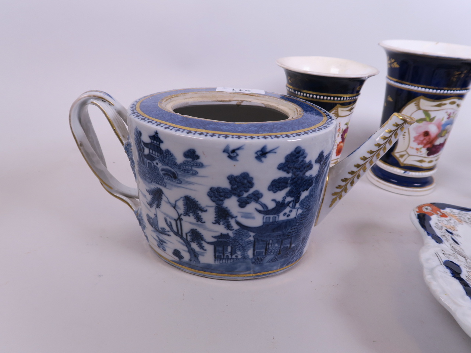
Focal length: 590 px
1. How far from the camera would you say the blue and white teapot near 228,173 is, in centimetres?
Approximately 34.5cm
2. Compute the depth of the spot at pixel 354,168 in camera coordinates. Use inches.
Approximately 15.6in
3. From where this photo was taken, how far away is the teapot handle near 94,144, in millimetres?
Approximately 421mm
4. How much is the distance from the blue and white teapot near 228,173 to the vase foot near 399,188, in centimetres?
Approximately 25.1cm
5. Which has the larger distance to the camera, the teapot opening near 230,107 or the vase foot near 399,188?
The vase foot
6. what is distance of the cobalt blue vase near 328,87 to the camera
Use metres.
Approximately 0.481m
